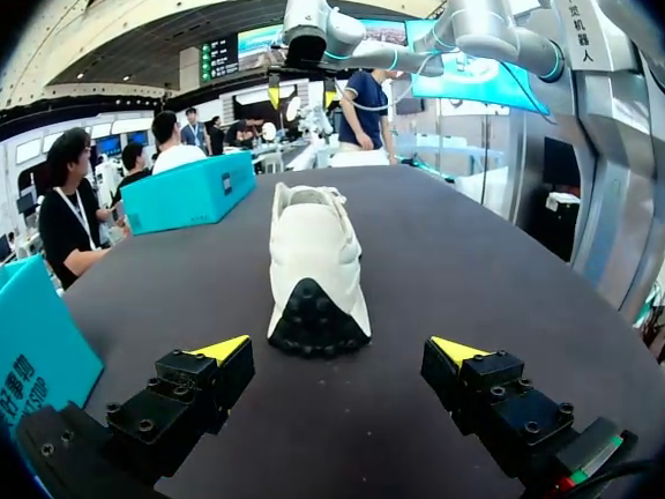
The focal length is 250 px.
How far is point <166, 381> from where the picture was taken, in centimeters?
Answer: 5.8 cm.
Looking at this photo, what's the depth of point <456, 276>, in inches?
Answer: 11.0 in.
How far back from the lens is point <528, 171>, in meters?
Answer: 1.337 m.
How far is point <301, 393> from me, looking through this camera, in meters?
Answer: 0.162 m.
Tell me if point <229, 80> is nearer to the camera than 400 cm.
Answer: No.
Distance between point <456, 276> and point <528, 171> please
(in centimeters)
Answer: 179.9 cm.
